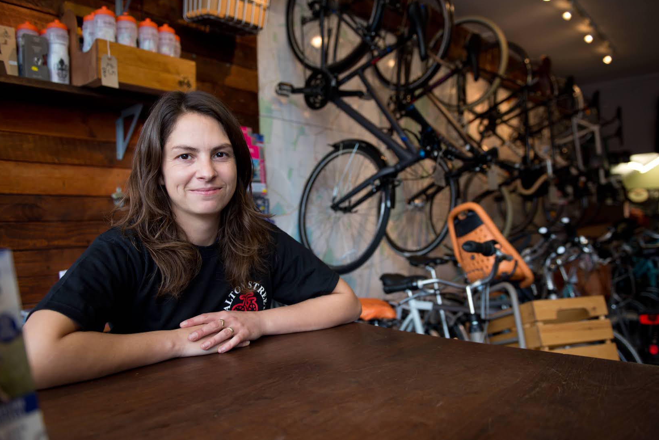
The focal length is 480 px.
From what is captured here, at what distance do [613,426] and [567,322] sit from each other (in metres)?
1.79

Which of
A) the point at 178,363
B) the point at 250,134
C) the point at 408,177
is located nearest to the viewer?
the point at 178,363

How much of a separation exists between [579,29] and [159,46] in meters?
4.83

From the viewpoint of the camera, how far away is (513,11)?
4.60 m

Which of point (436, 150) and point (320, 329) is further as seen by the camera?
point (436, 150)

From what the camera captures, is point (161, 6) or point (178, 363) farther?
point (161, 6)

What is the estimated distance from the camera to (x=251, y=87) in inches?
108

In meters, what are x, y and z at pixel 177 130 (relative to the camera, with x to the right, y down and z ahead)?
(-0.38, -0.23, 1.23)

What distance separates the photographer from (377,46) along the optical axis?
2729 mm

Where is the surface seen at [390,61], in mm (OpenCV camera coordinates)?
(500, -1294, 3941)

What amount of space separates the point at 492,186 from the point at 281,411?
341 cm

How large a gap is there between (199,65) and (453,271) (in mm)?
3060

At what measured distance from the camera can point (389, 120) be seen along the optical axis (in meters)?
3.06

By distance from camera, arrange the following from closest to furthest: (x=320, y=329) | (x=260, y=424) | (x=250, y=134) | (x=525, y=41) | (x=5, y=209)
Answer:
(x=260, y=424) < (x=320, y=329) < (x=5, y=209) < (x=250, y=134) < (x=525, y=41)

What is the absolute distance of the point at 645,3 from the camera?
180 inches

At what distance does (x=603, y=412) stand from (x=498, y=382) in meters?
0.15

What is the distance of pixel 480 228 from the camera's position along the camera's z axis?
2449 mm

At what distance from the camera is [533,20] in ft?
15.8

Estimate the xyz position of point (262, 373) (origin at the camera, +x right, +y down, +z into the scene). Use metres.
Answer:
(-0.11, 0.25, 0.80)

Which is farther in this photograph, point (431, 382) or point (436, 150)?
point (436, 150)

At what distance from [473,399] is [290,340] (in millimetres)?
521

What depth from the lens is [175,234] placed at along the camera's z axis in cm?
122

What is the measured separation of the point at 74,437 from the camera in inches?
21.4
